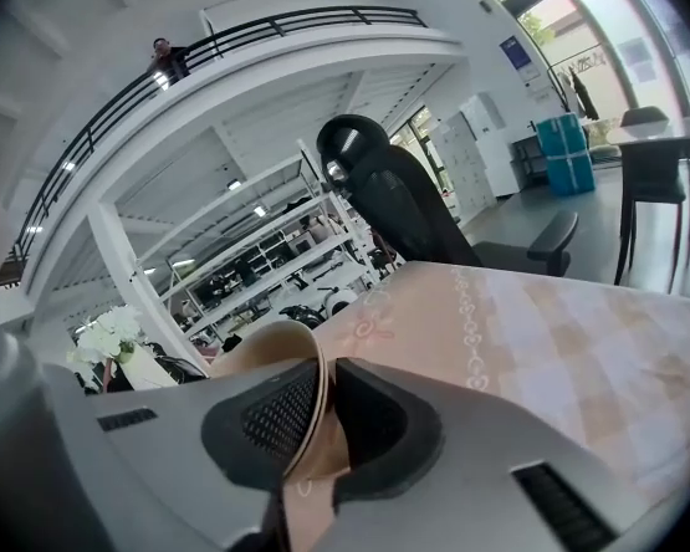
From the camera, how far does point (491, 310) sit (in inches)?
7.60

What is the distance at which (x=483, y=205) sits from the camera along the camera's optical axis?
2.983 meters

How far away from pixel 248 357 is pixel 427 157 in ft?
17.142

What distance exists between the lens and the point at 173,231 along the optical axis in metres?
1.221

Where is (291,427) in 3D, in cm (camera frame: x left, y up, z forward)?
(2.4, -7.2, 7.3)

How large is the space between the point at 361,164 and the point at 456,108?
3956 mm

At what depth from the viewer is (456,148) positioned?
2.707 m

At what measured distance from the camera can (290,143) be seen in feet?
9.474

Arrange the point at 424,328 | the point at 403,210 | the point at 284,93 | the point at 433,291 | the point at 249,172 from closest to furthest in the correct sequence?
the point at 424,328 < the point at 433,291 < the point at 403,210 < the point at 284,93 < the point at 249,172

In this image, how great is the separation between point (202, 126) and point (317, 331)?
2.107 metres

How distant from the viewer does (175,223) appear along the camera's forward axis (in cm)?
284.4

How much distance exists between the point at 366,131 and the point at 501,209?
10.877 ft

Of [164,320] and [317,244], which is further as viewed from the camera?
[317,244]

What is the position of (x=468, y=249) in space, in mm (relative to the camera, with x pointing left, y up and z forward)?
(-280, 58, 386)

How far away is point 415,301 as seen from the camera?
29.6 centimetres

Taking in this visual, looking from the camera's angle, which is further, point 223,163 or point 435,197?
point 223,163

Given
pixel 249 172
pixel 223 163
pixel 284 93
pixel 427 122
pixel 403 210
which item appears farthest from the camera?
pixel 427 122

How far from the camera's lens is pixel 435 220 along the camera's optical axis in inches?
13.80

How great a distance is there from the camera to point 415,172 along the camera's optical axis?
11.70 inches

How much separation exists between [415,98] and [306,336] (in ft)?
15.993

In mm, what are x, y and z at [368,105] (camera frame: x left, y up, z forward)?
(-520, 3279, 2821)

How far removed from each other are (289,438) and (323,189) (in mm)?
1679

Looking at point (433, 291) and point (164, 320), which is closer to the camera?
point (433, 291)
